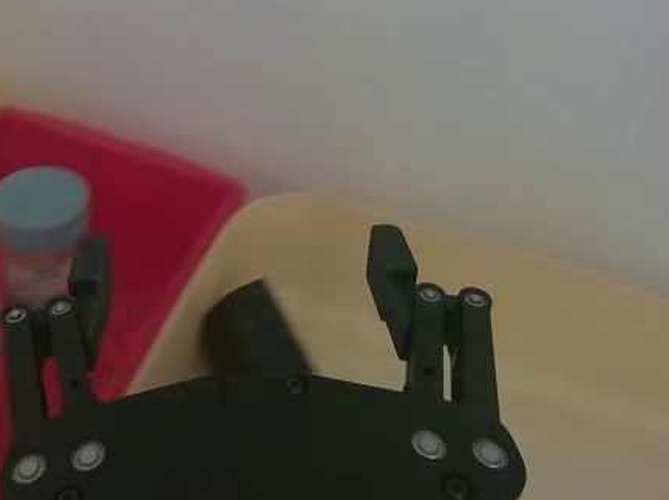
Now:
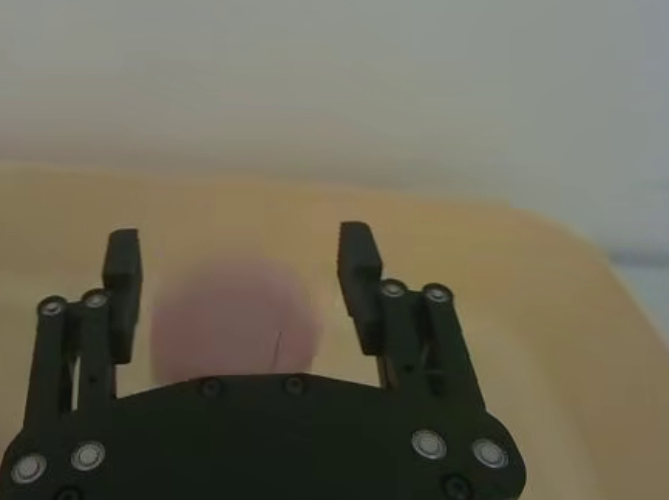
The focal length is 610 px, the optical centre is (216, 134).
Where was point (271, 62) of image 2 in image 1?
[639, 185]
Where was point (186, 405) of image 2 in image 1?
on the gripper
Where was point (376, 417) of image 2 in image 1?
on the gripper
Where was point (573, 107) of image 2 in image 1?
out of view
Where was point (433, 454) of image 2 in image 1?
on the gripper
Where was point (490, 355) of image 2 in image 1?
out of view
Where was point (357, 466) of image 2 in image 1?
on the gripper
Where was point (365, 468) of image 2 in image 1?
on the gripper
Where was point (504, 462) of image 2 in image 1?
on the gripper
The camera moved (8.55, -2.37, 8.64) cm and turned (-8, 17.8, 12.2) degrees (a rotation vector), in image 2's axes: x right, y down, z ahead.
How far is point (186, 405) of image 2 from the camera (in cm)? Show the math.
Match in image 1: it moves with the camera, so can't triangulate
Depth by eye ~ 10.8 cm
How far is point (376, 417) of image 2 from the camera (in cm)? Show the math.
Match in image 1: it moves with the camera, so can't triangulate
Depth by eye ~ 10.6 cm
